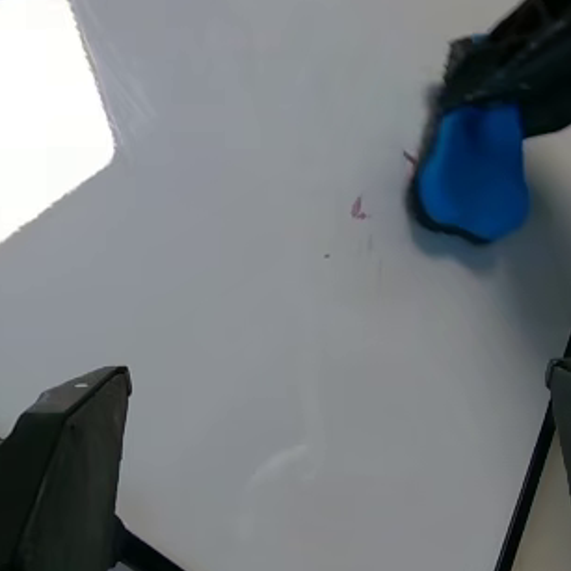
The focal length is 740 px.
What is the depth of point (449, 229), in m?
0.241
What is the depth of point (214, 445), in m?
0.174
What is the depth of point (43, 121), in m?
0.178
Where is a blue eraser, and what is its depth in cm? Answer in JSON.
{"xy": [473, 188], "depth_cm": 24.3}
